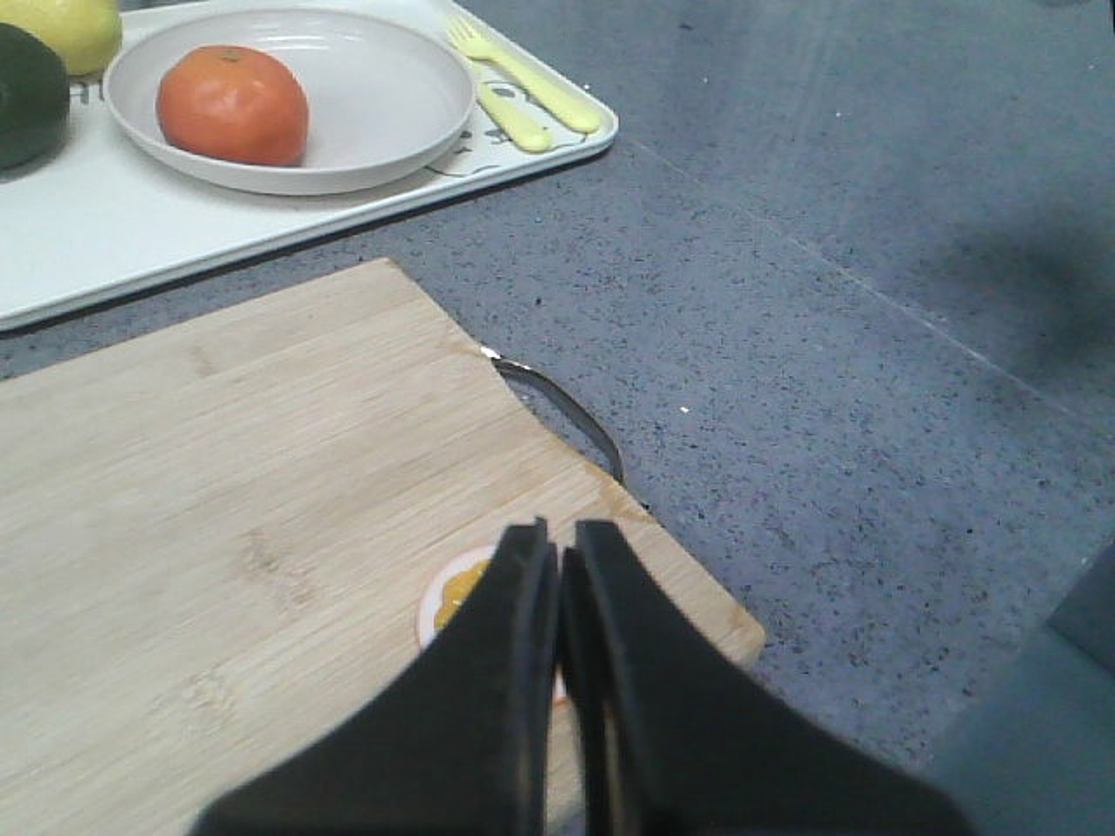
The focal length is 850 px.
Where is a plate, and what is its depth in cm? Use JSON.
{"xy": [389, 91], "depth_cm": 54.6}
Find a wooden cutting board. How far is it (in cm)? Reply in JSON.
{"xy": [241, 486], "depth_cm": 29.5}
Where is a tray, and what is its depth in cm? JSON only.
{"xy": [101, 225], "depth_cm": 41.0}
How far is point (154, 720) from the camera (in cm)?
23.6
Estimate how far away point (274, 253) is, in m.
0.42
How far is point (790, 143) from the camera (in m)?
0.56
